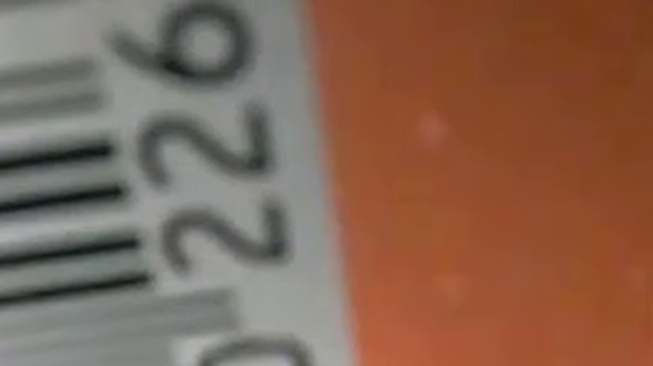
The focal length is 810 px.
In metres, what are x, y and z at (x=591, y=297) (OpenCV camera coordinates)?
(0.019, 0.008, 0.059)

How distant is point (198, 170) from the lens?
0.053 meters

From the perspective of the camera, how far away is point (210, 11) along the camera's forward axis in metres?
0.049

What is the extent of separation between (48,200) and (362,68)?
2.2 centimetres

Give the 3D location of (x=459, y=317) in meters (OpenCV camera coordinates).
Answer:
(0.009, 0.009, 0.059)

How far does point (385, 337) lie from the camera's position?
60 mm

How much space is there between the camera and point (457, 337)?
0.196ft

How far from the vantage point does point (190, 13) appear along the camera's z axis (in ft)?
0.160

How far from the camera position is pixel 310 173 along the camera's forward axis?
54 mm

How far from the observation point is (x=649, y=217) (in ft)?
0.187

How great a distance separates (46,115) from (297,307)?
0.022 metres

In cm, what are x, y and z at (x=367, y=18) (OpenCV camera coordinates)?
(0.3, -1.0, 5.0)

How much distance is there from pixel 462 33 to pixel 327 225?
0.016 metres

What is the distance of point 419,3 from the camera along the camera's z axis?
0.162 feet

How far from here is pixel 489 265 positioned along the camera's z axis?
5.8cm

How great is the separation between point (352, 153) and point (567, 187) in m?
0.015
